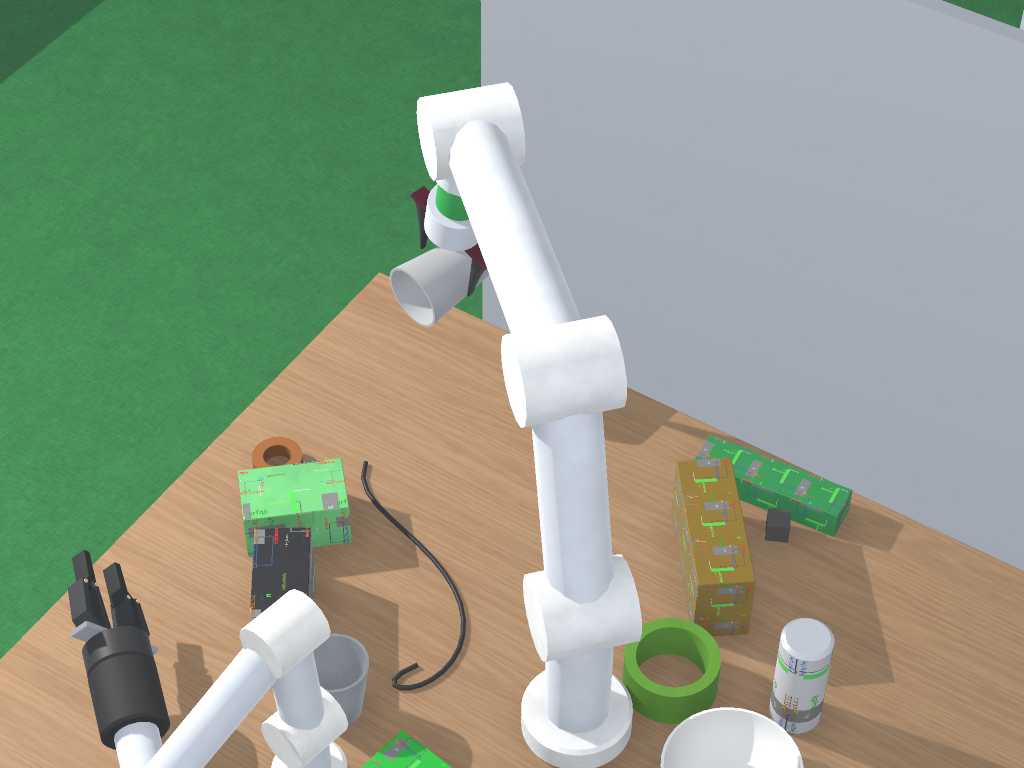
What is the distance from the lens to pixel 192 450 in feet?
12.173

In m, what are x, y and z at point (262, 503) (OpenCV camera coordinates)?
(-0.270, 0.129, 2.396)

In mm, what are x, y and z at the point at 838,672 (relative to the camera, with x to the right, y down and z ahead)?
(343, 303, 2323)

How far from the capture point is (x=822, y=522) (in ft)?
8.001

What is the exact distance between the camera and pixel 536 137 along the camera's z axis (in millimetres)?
2790

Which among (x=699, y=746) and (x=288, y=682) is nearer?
(x=288, y=682)

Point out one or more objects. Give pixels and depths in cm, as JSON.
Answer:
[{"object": "box", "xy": [713, 546], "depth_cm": 232.0}, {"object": "cube", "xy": [778, 525], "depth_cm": 242.5}]

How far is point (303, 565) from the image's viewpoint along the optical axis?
7.609 ft

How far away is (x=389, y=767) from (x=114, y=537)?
4.843ft

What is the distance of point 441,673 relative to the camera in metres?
2.314

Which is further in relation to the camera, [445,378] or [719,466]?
[445,378]

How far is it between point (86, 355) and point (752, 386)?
145.0 cm

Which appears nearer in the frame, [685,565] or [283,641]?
[283,641]

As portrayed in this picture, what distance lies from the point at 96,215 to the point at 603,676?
2197 mm

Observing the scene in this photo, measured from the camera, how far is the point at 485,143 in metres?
2.216

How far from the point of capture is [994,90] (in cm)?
234.1

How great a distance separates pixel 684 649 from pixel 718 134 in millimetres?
643

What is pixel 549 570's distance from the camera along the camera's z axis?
2086mm
